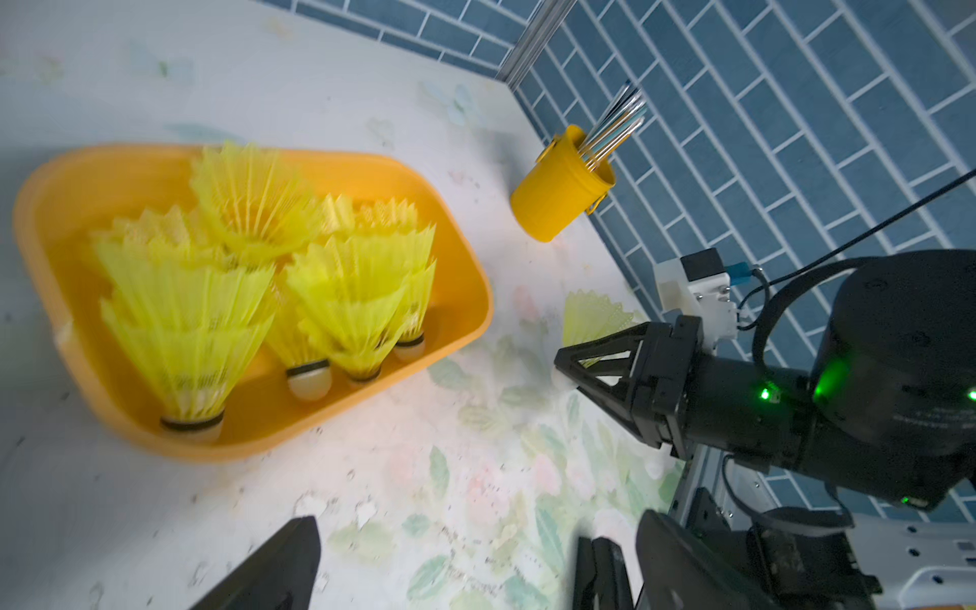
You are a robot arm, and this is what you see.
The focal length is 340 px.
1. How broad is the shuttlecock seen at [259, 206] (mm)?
63 millimetres
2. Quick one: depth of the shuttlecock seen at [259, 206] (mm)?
212 millimetres
